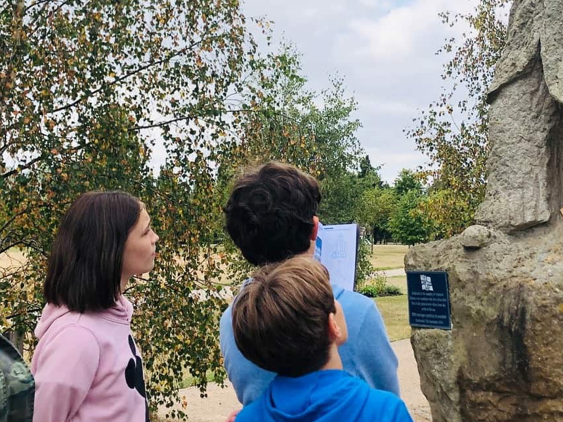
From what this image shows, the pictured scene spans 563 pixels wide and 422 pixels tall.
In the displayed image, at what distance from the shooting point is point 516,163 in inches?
178

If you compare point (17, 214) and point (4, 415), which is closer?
point (4, 415)

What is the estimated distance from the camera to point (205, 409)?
12.4m

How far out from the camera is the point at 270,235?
8.74ft

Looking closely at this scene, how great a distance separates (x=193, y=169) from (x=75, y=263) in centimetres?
523

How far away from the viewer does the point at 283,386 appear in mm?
2192

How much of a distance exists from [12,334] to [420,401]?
6005mm

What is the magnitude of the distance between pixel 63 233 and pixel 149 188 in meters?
5.00

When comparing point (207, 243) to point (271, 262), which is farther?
point (207, 243)

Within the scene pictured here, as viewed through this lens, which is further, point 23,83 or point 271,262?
point 23,83

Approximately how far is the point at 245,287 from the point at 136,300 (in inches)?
233

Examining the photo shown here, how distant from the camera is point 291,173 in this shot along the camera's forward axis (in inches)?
106

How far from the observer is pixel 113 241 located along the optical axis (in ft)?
9.06

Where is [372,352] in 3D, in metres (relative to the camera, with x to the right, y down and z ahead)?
(0.25, 0.38, 2.67)

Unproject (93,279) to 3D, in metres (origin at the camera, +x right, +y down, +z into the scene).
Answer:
(-0.52, 0.19, 2.73)

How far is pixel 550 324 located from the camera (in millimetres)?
3823

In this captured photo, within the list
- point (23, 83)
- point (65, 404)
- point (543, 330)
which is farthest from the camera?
point (23, 83)

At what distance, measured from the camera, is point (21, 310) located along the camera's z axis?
772 cm

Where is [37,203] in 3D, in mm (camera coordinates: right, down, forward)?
(-1875, -71, 7579)

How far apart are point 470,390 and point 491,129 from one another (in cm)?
130

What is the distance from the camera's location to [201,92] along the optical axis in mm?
8046

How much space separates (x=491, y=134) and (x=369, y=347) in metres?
2.27

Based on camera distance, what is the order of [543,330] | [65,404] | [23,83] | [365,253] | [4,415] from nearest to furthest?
[4,415], [65,404], [543,330], [23,83], [365,253]
